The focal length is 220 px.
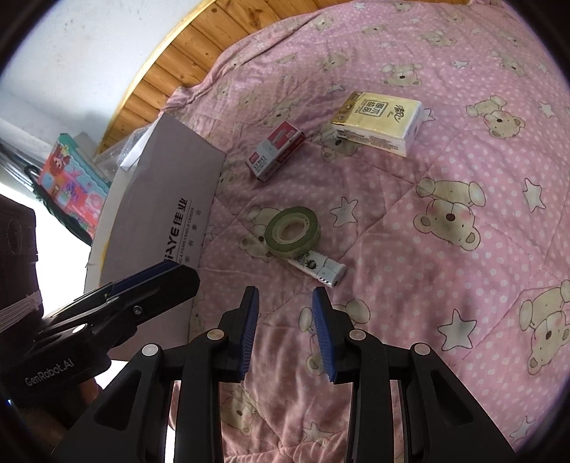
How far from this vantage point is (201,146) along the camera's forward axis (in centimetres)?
28.1

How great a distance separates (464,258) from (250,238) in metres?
0.195

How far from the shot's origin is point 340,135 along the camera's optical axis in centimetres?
19.2

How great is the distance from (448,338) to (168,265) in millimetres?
193

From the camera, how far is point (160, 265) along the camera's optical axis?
13.9cm

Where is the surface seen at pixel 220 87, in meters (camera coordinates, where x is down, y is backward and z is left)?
(-0.361, -0.430, 0.150)

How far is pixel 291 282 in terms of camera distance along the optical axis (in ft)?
0.600

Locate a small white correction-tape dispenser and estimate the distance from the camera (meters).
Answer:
(317,267), 0.166 meters

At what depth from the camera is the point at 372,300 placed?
0.140 m

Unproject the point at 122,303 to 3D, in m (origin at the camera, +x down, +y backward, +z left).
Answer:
(0.032, -0.081, 0.075)

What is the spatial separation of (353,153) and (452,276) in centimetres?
13.6

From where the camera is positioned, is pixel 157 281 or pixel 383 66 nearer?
pixel 157 281

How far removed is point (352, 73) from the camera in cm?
22.3

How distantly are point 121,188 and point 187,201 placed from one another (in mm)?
234

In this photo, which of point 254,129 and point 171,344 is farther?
point 254,129

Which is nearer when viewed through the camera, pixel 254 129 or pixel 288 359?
pixel 288 359

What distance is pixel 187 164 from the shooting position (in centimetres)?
26.0

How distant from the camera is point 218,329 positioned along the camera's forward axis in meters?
0.080
